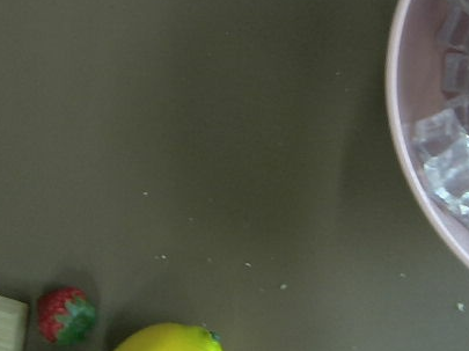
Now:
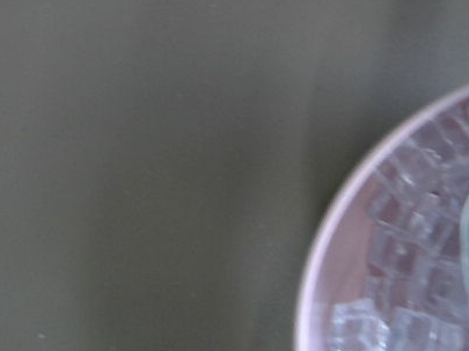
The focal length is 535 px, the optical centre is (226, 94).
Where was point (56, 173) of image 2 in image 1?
[147, 46]
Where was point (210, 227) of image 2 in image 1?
[290, 82]
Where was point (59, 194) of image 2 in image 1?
[151, 65]
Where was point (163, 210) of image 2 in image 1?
[246, 70]
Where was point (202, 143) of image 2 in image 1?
[277, 4]
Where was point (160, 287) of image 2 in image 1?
[249, 141]
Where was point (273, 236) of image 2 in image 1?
[351, 84]
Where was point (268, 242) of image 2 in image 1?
[346, 90]
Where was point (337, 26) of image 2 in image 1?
out of view
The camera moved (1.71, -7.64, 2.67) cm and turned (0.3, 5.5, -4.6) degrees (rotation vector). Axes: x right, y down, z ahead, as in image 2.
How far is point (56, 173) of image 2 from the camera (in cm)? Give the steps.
In image 1: (147, 46)
Lens distortion: small
Corrected for the turn = (147, 46) rotated by (-0.3, -5.5, 4.6) degrees = (98, 40)
Disparity in y = 40 - 173 = -133 px
Pixels from centre = 40 - 94 = -54 px
Depth = (focal length × move down - pixels from centre × move ahead) / disparity = (535 × (-7.64) - (-54) × 2.67) / (-133) = (-4087.4 - (-144.18)) / (-133) = -3943.22 / (-133) = 29.6 cm
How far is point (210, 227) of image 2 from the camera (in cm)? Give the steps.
In image 1: (290, 82)
Lens distortion: small
Corrected for the turn = (290, 82) rotated by (-0.3, -5.5, 4.6) degrees = (239, 88)
Disparity in y = 88 - 227 = -139 px
Pixels from centre = 88 - 94 = -6 px
Depth = (focal length × move down - pixels from centre × move ahead) / disparity = (535 × (-7.64) - (-6) × 2.67) / (-139) = (-4087.4 - (-16.02)) / (-139) = -4071.38 / (-139) = 29.3 cm
